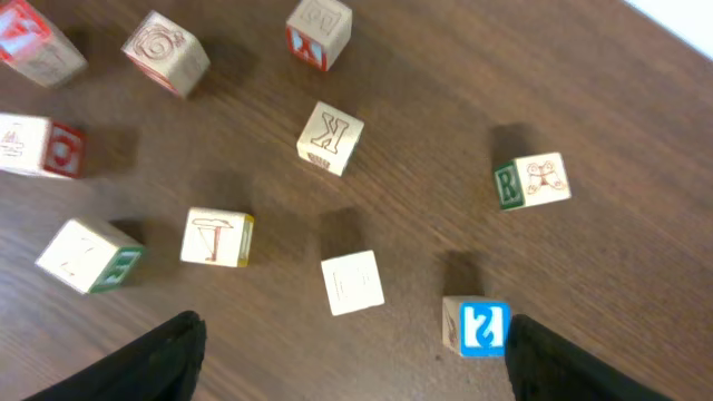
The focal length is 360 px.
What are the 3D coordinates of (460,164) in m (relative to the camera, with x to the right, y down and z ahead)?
(0.075, -0.025, 0.254)

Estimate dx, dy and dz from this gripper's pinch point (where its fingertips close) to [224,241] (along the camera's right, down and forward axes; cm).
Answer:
(-7.1, -1.2, 10.4)

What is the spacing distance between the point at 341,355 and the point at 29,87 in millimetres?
263

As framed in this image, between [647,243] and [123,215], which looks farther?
[647,243]

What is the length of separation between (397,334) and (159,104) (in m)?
0.216

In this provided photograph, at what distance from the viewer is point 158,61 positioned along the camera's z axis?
209 millimetres

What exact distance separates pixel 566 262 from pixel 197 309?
0.813ft

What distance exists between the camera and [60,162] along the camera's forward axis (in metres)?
0.211

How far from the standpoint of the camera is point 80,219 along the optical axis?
0.195m

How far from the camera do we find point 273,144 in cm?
24.2

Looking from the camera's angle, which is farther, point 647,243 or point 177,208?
point 647,243

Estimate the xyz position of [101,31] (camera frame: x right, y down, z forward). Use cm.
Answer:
(-16.9, -11.3, 24.1)

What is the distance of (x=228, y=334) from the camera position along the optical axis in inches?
8.65

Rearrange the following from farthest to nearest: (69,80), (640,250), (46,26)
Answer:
1. (640,250)
2. (69,80)
3. (46,26)

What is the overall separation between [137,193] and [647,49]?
15.58 inches

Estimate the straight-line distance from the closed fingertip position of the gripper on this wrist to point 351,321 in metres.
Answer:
0.141

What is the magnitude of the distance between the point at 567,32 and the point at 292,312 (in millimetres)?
295

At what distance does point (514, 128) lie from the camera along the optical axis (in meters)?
0.264

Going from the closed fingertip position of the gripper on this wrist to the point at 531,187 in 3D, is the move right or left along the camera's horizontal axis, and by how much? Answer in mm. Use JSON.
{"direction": "right", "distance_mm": 111}

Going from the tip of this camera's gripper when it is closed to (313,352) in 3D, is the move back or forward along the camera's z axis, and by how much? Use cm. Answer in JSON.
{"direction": "forward", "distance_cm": 12.9}

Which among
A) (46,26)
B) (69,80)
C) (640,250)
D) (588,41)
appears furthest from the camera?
(588,41)

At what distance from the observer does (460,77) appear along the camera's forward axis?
265 mm

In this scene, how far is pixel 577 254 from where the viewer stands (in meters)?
0.253

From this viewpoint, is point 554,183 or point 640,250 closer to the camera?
point 554,183

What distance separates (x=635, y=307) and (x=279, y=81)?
0.296m

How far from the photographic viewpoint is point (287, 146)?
0.242 m

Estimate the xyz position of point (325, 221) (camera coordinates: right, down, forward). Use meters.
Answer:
(-0.018, 0.014, 0.237)
